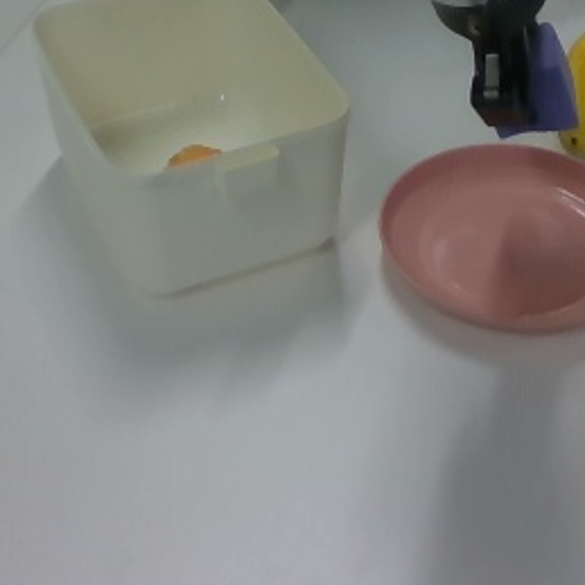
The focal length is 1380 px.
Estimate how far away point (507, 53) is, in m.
0.874
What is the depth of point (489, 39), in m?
0.860
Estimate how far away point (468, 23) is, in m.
0.849
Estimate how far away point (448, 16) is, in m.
0.853
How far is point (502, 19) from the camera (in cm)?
84.2
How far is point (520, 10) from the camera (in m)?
0.841
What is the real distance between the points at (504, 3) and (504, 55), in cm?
5.6
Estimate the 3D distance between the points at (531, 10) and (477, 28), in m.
0.035
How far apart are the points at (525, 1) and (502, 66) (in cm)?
5.7
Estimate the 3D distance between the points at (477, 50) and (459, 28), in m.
0.026
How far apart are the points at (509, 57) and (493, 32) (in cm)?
3.2
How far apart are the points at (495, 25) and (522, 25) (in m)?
0.020
